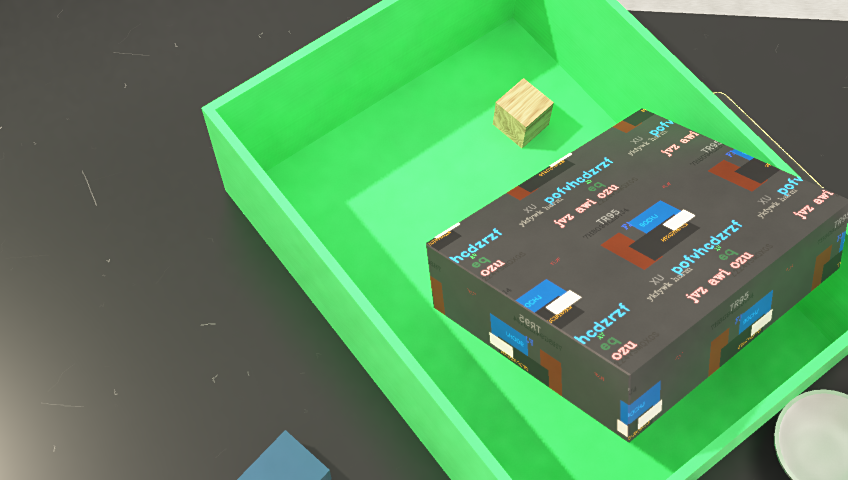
Q1. Measure how far the block at 522,113 and the box at 636,266 are from each other.
a: 23.4cm
b: 12.4cm
A1. a: 23.4cm

Q2. I'd like the distance from the camera to the block at 522,113.
a: 88.6cm
b: 162.5cm
A2. a: 88.6cm

Q3. Say whether the spot at pixel 376,243 sits closer to the lens than the spot at pixel 491,311 does.
a: Yes
b: No
A3. b: No

Q4. Is the spot at pixel 682,199 less than 40cm out from the lens?
a: Yes
b: No
A4. b: No

Q5. Now find how far the spot at pixel 478,307 is from the spot at pixel 376,243.
a: 17.4cm
b: 25.3cm
A5. a: 17.4cm

